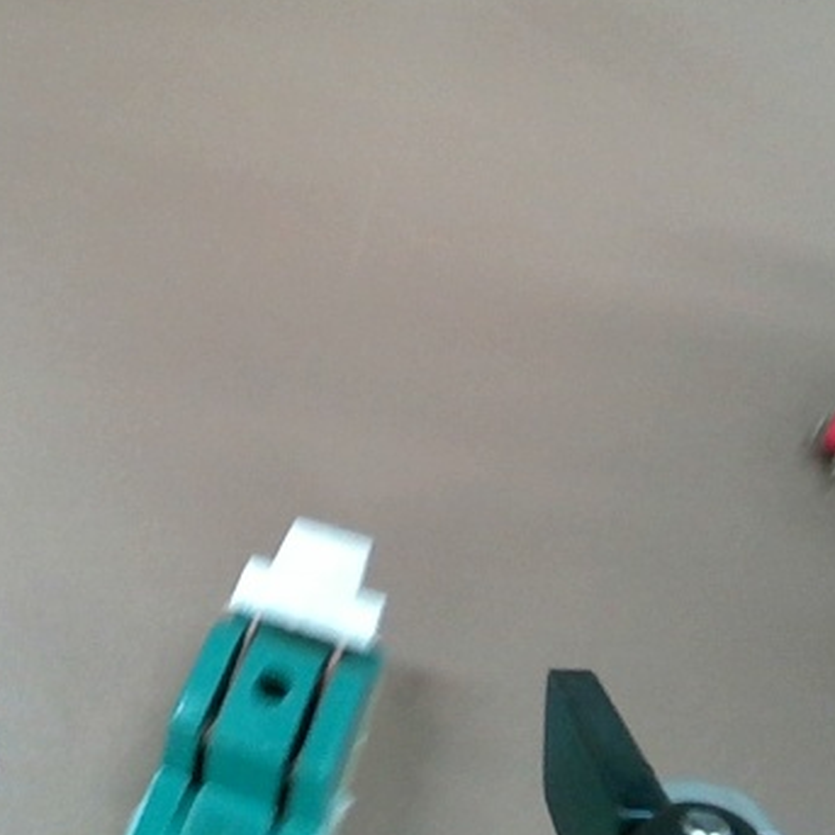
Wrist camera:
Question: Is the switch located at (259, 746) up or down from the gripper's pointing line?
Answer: down

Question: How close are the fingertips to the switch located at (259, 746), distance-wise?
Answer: 2.3 inches

